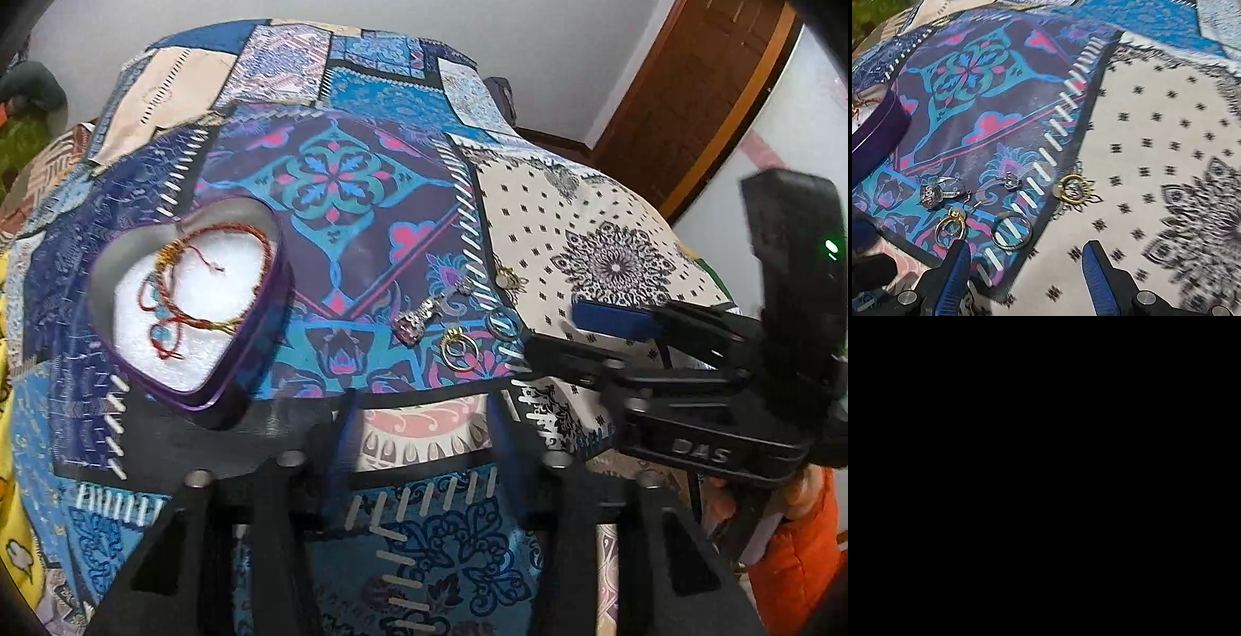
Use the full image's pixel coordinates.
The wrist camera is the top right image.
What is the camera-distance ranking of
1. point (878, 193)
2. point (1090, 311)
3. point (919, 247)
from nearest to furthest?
point (1090, 311) → point (919, 247) → point (878, 193)

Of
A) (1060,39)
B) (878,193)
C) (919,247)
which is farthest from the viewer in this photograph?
(1060,39)

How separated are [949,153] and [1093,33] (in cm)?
16.0

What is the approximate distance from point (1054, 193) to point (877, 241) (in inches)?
4.50

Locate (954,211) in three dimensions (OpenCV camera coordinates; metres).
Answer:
(-0.053, 0.031, 0.144)

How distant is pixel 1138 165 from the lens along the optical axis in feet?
0.493

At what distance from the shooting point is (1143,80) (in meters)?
0.169

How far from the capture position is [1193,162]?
14.4cm

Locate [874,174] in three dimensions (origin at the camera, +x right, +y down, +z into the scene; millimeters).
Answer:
(-122, 9, 160)

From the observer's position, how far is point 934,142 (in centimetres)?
17.2

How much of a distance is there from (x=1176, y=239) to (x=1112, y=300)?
6.4 centimetres

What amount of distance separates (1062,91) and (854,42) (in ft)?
5.647

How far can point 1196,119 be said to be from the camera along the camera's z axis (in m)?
0.154

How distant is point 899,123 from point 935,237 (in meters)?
0.097

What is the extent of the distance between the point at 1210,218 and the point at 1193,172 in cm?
3.3

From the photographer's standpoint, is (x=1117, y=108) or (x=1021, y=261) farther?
(x=1117, y=108)

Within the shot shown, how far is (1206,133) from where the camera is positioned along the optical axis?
15.0 cm

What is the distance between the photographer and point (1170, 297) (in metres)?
0.097

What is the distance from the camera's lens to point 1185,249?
0.113 metres

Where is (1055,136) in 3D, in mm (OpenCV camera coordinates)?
(6, -14, 164)

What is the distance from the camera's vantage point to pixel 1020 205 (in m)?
0.145

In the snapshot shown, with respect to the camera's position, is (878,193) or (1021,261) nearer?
(1021,261)
